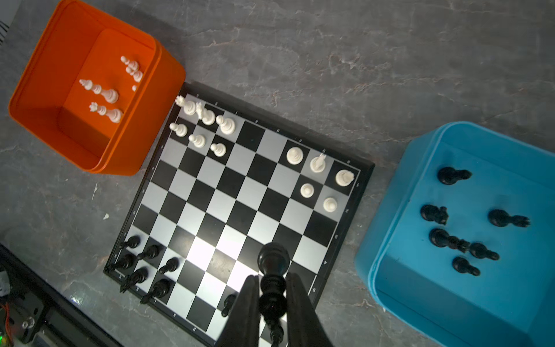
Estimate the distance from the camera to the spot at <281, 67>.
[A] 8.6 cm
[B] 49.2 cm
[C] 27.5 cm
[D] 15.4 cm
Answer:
[C] 27.5 cm
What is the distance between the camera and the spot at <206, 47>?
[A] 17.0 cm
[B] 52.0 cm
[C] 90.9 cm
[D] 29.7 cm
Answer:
[D] 29.7 cm
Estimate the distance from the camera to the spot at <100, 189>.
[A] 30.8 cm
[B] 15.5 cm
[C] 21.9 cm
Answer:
[A] 30.8 cm
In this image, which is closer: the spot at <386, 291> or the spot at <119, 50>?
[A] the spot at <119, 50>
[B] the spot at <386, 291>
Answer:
[B] the spot at <386, 291>
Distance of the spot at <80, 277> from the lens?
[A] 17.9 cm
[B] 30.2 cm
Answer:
[B] 30.2 cm
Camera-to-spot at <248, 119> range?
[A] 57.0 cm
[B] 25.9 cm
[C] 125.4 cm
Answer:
[B] 25.9 cm
